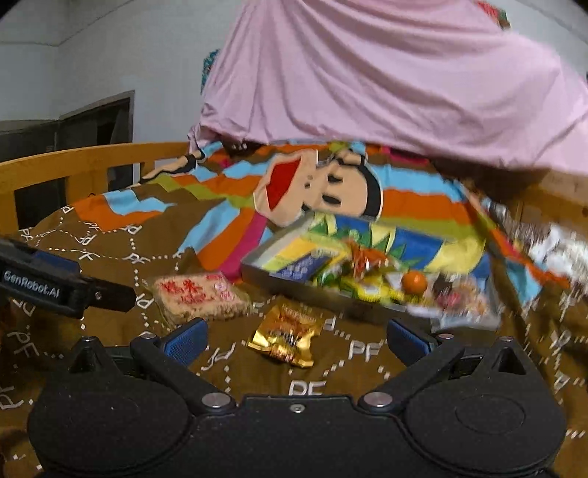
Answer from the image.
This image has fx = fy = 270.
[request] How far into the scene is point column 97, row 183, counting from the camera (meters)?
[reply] 0.503 m
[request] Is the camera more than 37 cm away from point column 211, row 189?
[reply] yes
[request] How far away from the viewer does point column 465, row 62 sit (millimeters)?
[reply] 579 mm
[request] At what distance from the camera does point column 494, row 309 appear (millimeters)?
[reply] 269 mm
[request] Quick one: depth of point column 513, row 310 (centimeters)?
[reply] 27.2 cm
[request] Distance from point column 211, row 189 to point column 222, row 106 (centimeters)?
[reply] 42.4 cm
